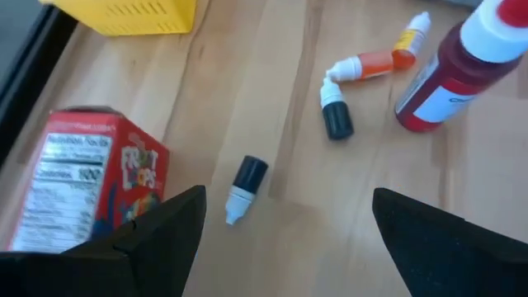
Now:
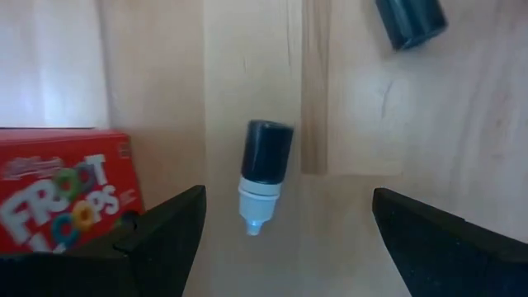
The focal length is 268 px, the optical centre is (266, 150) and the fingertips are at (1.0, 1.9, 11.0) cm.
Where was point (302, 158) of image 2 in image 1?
[270, 188]
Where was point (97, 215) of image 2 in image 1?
[145, 182]
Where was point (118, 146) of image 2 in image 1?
[165, 154]
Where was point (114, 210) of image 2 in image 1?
[151, 186]
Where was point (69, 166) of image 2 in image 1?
[145, 149]
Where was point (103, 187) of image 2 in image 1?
[152, 170]
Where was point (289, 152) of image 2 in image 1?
[263, 178]
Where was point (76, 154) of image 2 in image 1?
[149, 145]
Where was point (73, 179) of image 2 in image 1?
[145, 156]
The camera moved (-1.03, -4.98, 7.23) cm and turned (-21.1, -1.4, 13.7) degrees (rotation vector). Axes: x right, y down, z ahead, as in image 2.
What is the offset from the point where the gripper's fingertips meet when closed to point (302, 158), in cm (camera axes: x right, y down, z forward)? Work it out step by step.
In image 1: (270, 188)
Lens distortion: small
Without the rotation = (270, 188) rotated by (21.1, 1.4, -13.7) degrees = (274, 86)
Disparity in y = 86 - 158 = -72 px
Pixels from centre = 86 - 150 = -64 px
Depth = (focal length * move down - pixels from centre * move ahead) / disparity = (268 * (-4.98) - (-64) * 7.23) / (-72) = (-1334.64 - (-462.72)) / (-72) = -871.92 / (-72) = 12.1 cm
Right of the camera = (x - centre x) * depth / focal length = (302 - 266) * 12.1 / 268 = 1.6 cm
Down from the camera = (y - centre y) * depth / focal length = (158 - 150) * 12.1 / 268 = 0.4 cm
From the fingertips = (right, down, depth) - fingertips = (1.6, 0.4, 12.1) - (1.0, 1.9, 11.0) = (0.6, -1.5, 1.1) cm
Between the fingers? no
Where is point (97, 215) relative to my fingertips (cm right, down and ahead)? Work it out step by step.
In image 1: (145, 182)
Lens distortion: small
Without the rotation = (145, 182) rotated by (21.1, 1.4, -13.7) degrees = (151, 110)
Disparity in y = 110 - 215 = -105 px
Pixels from centre = 110 - 150 = -40 px
Depth = (focal length * move down - pixels from centre * move ahead) / disparity = (268 * (-4.98) - (-40) * 7.23) / (-105) = (-1334.64 - (-289.2)) / (-105) = -1045.44 / (-105) = 10.0 cm
Right of the camera = (x - centre x) * depth / focal length = (97 - 266) * 10.0 / 268 = -6.3 cm
Down from the camera = (y - centre y) * depth / focal length = (215 - 150) * 10.0 / 268 = 2.4 cm
From the fingertips = (right, down, depth) - fingertips = (-6.3, 2.4, 10.0) - (1.0, 1.9, 11.0) = (-7.3, 0.5, -1.0) cm
Between the fingers? no
